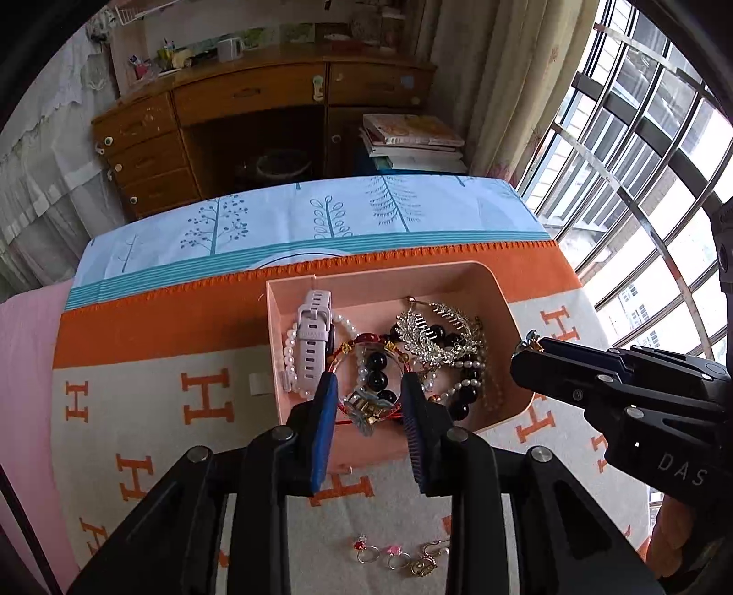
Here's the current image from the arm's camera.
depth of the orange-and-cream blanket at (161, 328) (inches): 8.3
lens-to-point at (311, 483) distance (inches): 2.6
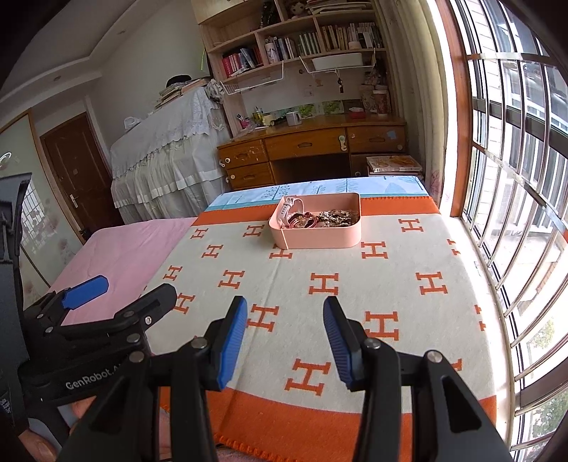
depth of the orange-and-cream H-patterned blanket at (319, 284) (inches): 13.3
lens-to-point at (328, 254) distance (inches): 15.0
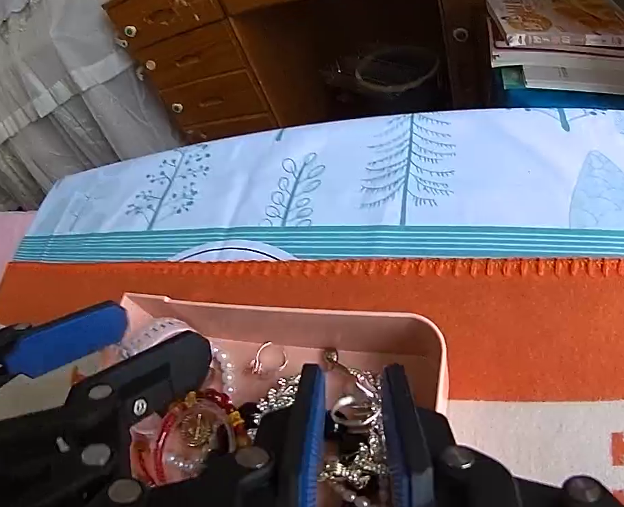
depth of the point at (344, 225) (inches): 10.4
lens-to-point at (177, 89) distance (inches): 44.1
